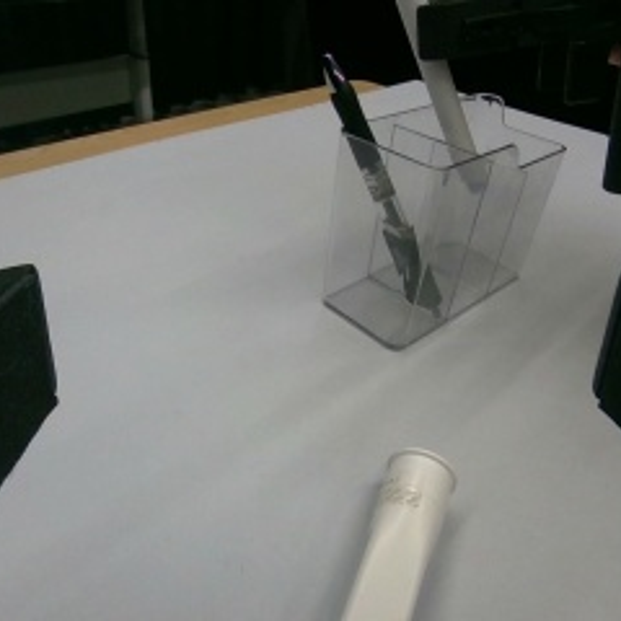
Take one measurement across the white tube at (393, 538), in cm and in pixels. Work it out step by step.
True span ≈ 2.0 cm
Edges: (370, 531), (430, 549)
Apparent span = √((430 − 370)² + (549 − 531)²) = 63 px
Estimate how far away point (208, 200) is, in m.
0.431
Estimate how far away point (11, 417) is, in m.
0.078
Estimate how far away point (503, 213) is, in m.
0.297
